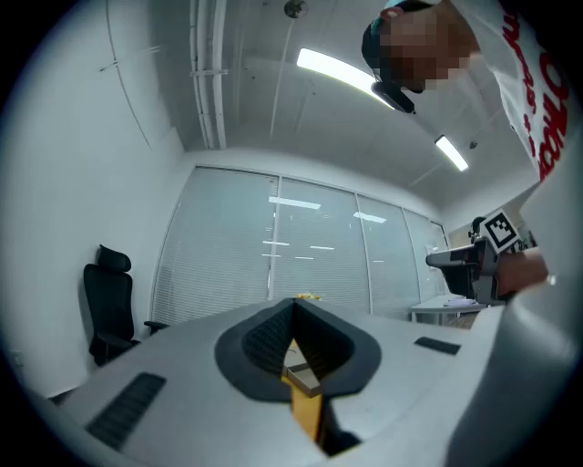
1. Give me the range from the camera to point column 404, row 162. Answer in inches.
88.5
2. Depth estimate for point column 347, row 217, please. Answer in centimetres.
158.2
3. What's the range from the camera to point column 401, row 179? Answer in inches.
91.7
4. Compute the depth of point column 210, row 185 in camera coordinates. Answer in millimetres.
1349
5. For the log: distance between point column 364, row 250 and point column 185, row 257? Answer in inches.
72.7
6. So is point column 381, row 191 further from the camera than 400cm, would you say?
no
